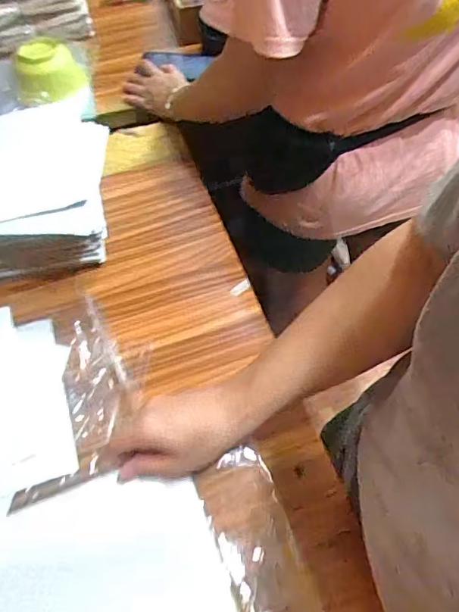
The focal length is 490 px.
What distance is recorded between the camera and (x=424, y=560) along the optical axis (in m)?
0.306

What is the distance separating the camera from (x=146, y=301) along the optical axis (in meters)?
0.627

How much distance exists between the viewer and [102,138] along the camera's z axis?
683 millimetres

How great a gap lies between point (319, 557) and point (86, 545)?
22.4 cm

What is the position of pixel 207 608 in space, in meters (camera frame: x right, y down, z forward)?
(-0.020, 0.274, 0.441)

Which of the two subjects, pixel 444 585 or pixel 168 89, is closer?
pixel 444 585

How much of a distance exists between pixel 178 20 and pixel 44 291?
612 mm

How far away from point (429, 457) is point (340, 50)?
0.457 m

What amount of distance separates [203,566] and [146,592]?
5.7cm

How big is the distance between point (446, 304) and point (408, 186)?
22.06 inches

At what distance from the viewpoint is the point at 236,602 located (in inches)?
17.38

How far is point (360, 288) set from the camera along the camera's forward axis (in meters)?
0.407

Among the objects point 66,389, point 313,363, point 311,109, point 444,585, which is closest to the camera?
point 444,585

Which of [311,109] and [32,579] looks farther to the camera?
[311,109]

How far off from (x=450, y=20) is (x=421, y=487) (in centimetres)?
50.5

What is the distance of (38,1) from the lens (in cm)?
87.1

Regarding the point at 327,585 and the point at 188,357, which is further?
the point at 188,357

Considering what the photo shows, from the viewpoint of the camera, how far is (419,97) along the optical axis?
25.55 inches

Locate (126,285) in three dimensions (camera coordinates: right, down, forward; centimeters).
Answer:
(-13.5, -2.6, 64.2)

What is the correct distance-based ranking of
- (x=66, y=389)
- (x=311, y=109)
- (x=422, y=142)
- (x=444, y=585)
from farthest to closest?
(x=422, y=142) → (x=311, y=109) → (x=66, y=389) → (x=444, y=585)

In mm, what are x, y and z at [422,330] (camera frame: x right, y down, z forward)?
(125, 16, 315)

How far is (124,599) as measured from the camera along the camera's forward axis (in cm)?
45.3

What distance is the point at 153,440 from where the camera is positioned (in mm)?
458
